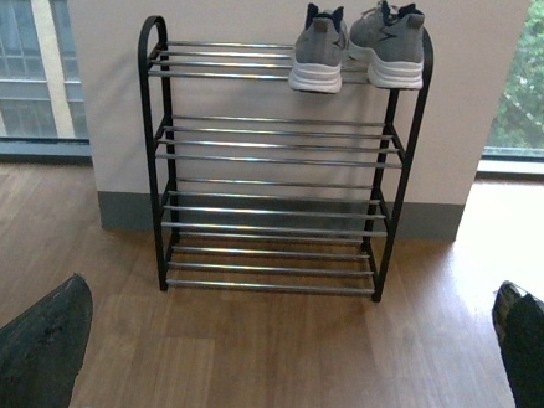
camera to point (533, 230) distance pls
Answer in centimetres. 129.4 cm
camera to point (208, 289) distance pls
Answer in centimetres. 106.3 cm
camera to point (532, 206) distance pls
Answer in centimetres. 138.8 cm
